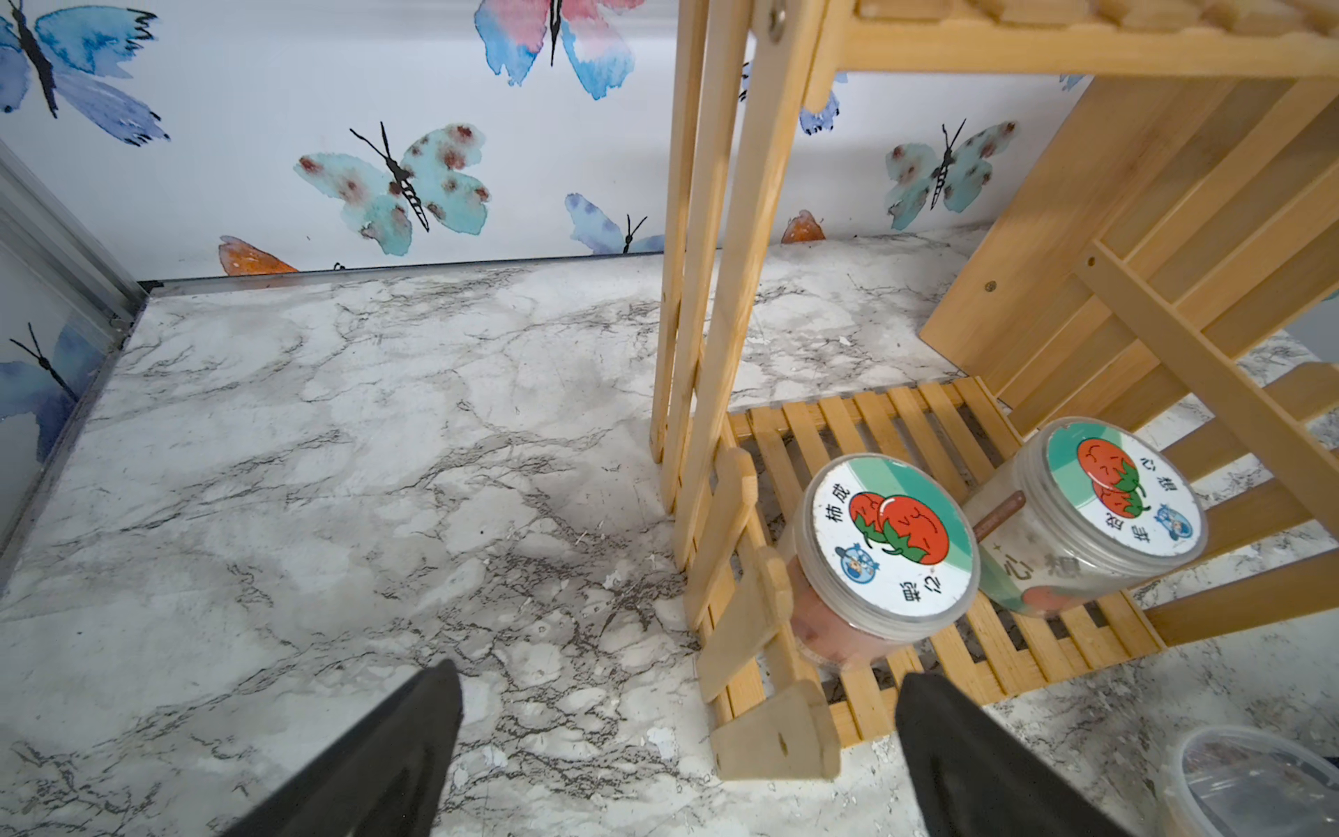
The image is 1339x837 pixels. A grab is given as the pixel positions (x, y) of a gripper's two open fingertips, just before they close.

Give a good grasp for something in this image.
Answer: [[728, 793], [854, 700]]

